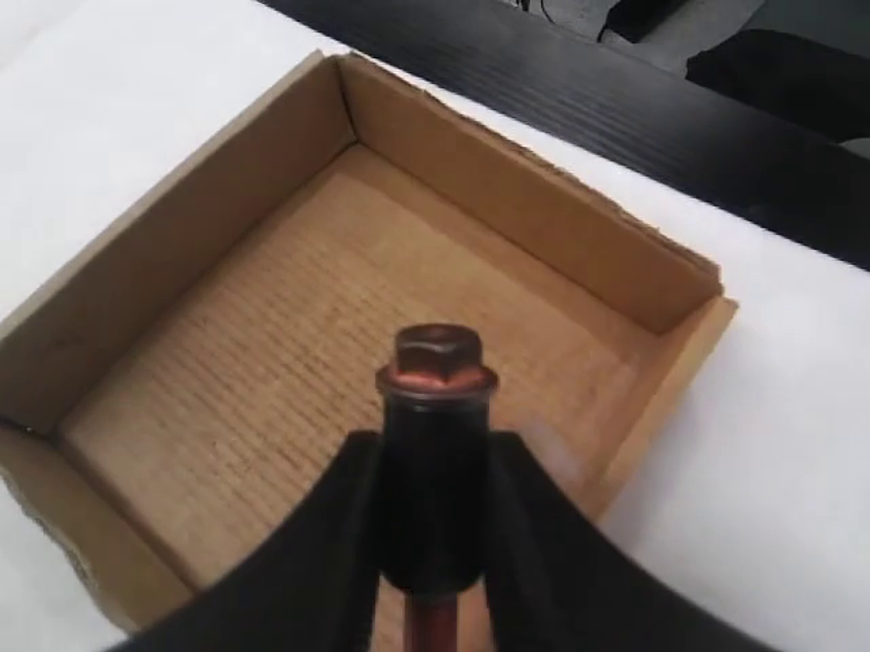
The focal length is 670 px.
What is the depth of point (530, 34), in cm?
29.8
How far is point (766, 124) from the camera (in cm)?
26.9
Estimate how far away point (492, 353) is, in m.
0.226
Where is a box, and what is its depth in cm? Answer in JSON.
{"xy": [530, 204], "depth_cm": 21.9}
